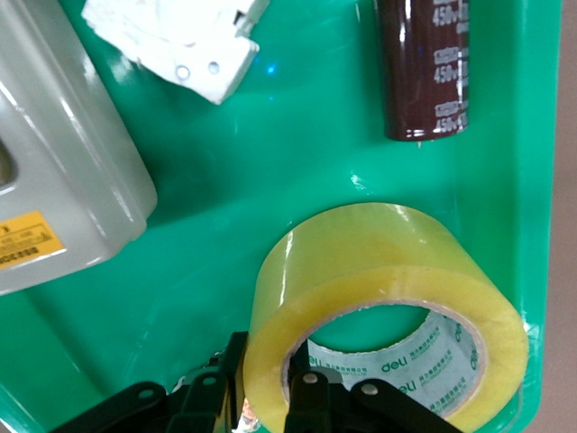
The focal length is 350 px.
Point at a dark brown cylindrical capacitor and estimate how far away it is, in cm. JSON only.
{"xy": [425, 68], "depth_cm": 10.7}
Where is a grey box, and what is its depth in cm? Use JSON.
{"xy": [55, 180], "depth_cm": 9.8}
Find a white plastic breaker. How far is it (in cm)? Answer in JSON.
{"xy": [185, 41], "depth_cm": 9.7}
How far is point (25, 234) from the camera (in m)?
0.104
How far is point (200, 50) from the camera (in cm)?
9.8
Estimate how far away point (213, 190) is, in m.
0.152
